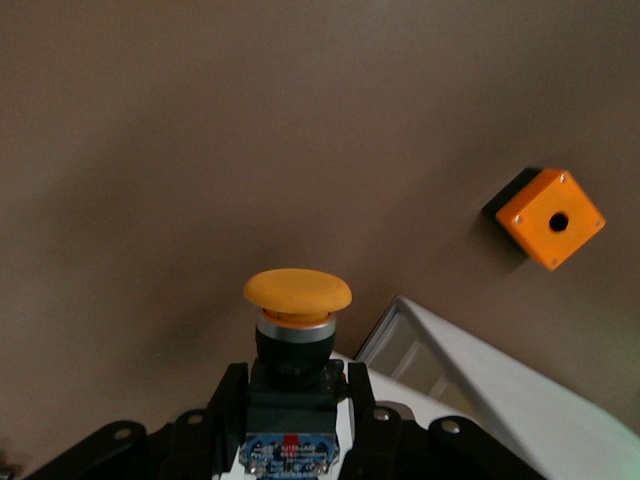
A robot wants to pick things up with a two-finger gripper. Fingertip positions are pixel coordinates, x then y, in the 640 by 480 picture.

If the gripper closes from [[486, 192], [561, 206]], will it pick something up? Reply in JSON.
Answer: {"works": false, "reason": "finger_hits_object"}

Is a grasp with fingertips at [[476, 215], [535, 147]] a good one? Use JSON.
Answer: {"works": false, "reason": "slips"}

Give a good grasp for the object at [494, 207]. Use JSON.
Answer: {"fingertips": [[496, 232], [554, 166]]}

